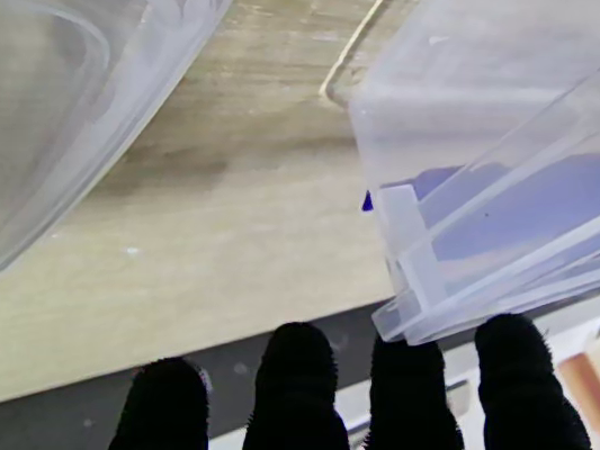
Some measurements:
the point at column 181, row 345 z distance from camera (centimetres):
44.8
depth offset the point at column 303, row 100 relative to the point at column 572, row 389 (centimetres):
-47.2
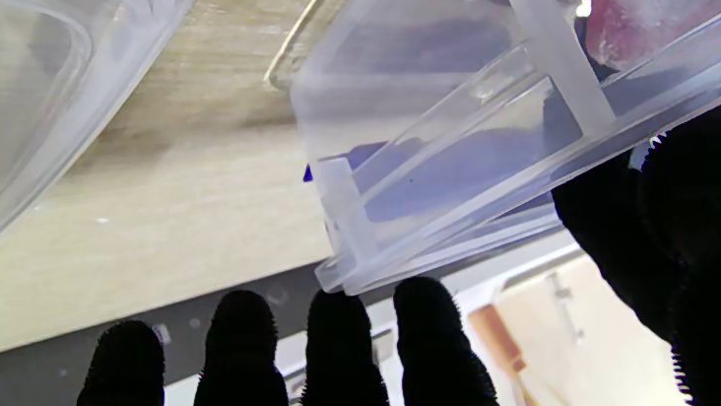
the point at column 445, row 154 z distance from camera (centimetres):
10.3
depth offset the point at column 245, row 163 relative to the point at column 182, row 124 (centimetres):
5.4
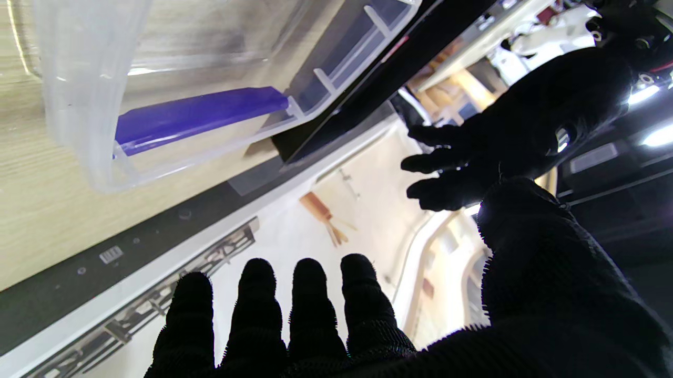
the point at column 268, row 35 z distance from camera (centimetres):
24.1
